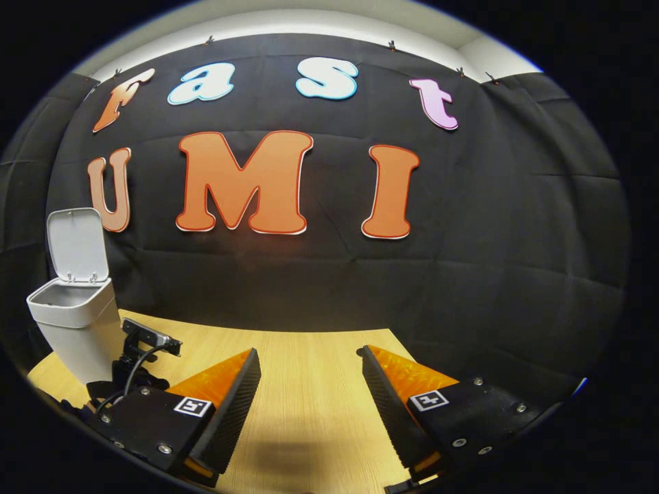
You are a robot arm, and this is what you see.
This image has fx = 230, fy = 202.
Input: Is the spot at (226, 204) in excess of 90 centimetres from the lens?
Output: Nope.
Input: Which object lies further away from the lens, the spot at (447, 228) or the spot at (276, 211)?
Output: The spot at (447, 228).
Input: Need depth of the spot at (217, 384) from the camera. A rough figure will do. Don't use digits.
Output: Eight centimetres.
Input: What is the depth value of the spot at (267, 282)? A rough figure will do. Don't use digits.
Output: Fifty-five centimetres.
